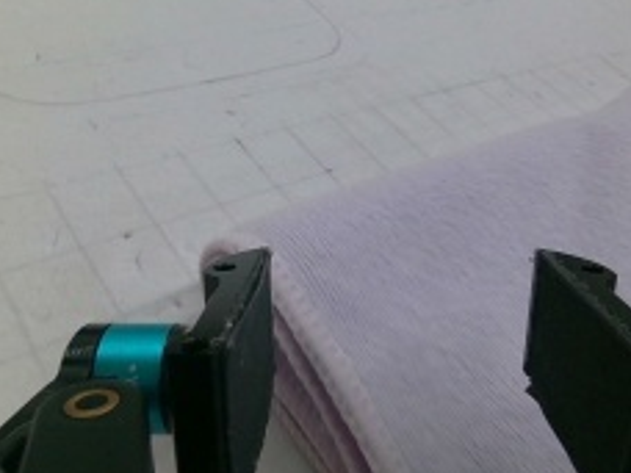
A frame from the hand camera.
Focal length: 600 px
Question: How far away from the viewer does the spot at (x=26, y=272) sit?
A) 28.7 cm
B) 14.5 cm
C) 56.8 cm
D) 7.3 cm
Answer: B

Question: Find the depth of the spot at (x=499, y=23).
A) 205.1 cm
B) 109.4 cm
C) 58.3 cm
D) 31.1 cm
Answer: D

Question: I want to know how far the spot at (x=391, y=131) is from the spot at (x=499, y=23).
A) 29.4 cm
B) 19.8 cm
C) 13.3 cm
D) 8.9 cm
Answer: C

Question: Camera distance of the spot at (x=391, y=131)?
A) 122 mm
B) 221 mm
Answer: B

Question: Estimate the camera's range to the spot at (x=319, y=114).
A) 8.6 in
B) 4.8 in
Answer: A

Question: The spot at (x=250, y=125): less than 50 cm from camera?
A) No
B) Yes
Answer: B

